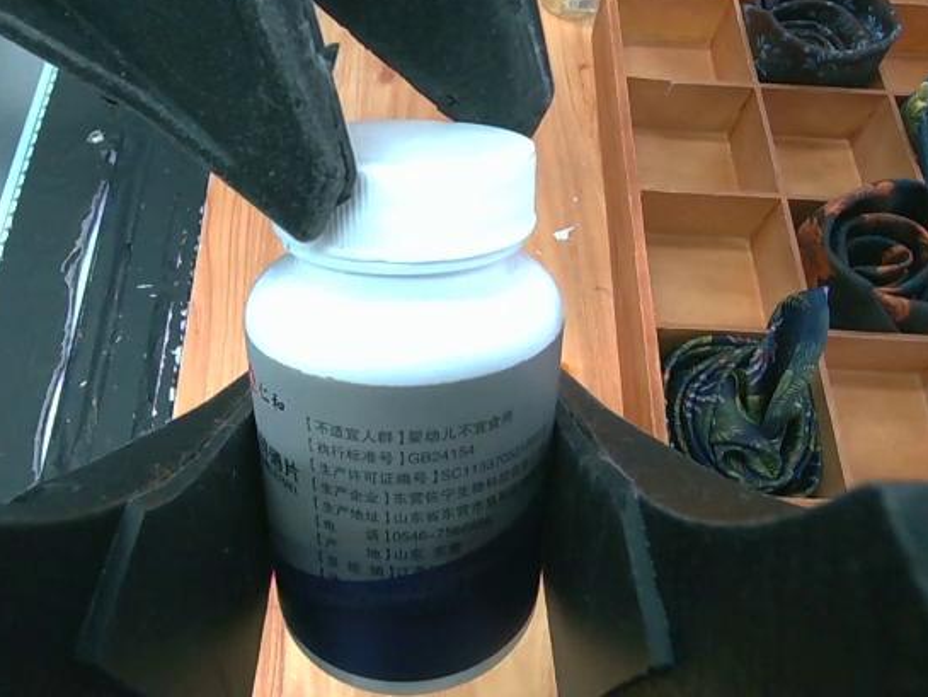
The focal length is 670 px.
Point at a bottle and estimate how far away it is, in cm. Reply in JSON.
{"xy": [406, 331], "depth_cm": 8.6}
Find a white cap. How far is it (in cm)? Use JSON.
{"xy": [443, 193], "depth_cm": 8.2}
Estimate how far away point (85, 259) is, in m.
0.397
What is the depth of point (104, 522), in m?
0.062
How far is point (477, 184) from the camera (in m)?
0.084
